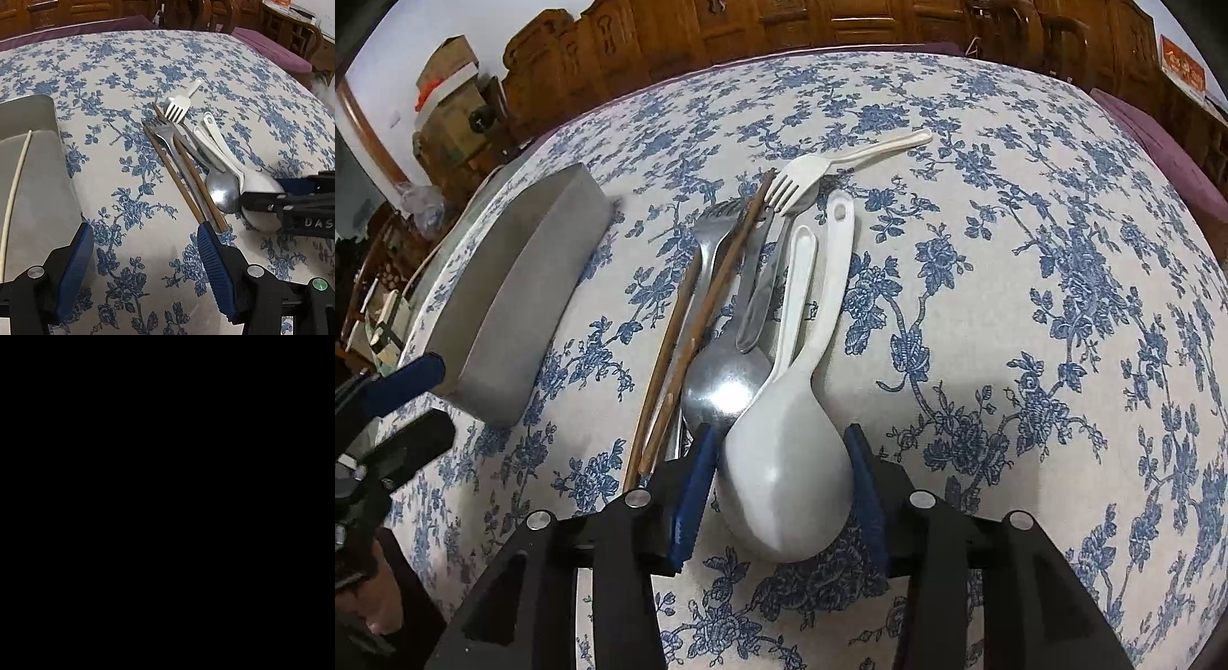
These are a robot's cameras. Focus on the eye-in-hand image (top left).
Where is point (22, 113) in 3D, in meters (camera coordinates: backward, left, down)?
(-0.230, 0.172, -0.065)

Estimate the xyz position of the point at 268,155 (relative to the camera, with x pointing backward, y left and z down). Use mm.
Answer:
(-294, -138, -17)

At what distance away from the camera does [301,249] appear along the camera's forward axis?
20.7 cm

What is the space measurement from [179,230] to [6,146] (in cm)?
22.7

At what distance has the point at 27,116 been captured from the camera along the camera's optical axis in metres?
0.236

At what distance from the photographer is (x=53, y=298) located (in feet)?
0.197

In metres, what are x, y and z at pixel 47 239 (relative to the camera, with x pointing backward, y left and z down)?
(-0.176, 0.104, 0.064)

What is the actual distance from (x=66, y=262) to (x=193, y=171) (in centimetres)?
18.1

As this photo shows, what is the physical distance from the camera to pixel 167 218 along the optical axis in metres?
0.212

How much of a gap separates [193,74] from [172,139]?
0.708ft

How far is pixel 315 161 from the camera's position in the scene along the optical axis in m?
0.307

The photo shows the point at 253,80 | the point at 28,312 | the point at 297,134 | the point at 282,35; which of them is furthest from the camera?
the point at 282,35

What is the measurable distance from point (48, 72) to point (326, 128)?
0.556 m

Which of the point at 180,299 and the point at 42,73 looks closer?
the point at 180,299

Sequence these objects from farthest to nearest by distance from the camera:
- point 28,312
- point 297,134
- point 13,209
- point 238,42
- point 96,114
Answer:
point 238,42, point 297,134, point 96,114, point 13,209, point 28,312

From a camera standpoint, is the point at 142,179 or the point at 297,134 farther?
the point at 297,134

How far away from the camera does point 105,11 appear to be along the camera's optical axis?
97.2 cm

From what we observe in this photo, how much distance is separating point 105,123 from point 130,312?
8.79 inches

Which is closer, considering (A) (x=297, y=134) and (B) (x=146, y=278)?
(B) (x=146, y=278)

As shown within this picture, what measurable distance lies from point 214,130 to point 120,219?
0.176m

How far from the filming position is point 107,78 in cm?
36.4

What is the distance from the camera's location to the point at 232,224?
21.8 centimetres

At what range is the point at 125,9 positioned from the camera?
39.62 inches
